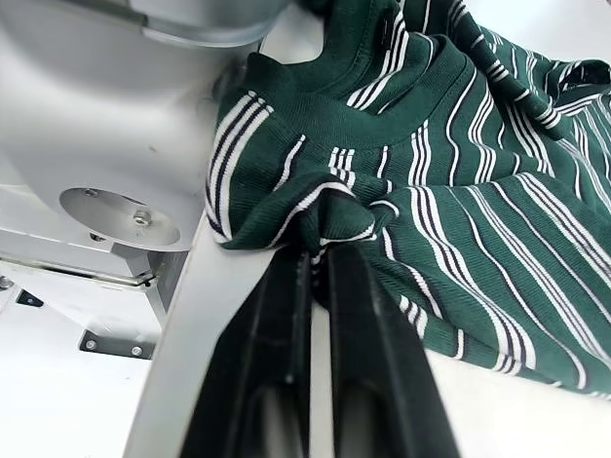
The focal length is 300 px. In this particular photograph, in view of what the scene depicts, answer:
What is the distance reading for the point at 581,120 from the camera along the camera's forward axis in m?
0.230

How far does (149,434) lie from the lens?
0.072m

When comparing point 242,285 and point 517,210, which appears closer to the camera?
point 242,285

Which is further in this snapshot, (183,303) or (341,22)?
(341,22)

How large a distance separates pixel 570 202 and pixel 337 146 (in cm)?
13.3

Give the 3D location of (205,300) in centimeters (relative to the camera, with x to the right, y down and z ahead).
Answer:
(-2.9, 2.1, 8.4)

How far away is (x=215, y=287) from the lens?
85 millimetres

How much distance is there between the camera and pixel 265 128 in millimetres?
101

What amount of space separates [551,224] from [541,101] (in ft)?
0.302

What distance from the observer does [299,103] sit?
4.91 inches

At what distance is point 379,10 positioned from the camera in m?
0.161

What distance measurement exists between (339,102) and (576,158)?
17.3cm

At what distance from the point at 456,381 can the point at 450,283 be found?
0.031 m

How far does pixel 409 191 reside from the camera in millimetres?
127

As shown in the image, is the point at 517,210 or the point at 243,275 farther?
the point at 517,210

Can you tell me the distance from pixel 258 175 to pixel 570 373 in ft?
0.441

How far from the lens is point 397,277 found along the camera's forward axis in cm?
9.4

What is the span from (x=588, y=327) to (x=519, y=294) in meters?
0.037

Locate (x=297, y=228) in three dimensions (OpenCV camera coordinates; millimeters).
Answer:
(-2, 0, 88)

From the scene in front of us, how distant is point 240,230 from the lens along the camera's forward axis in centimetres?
9.0

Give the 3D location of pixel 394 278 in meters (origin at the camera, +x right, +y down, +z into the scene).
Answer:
(0.029, 0.016, 0.094)
